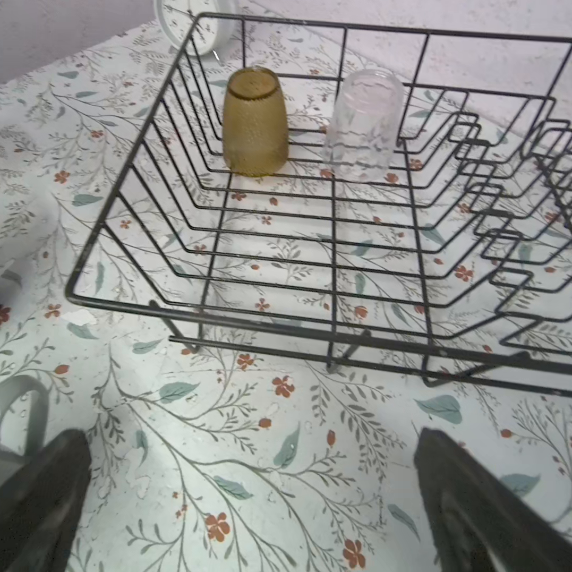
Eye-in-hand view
Question: In normalised coordinates running from -1 at the left edge to +1 at the right edge, is the dish rack at column 546, row 257's horizontal coordinate negative or positive?
Answer: Positive

Question: Should the operator aim the camera further left or right to push the dish rack at column 546, row 257 out of the frame sooner?
Answer: Left

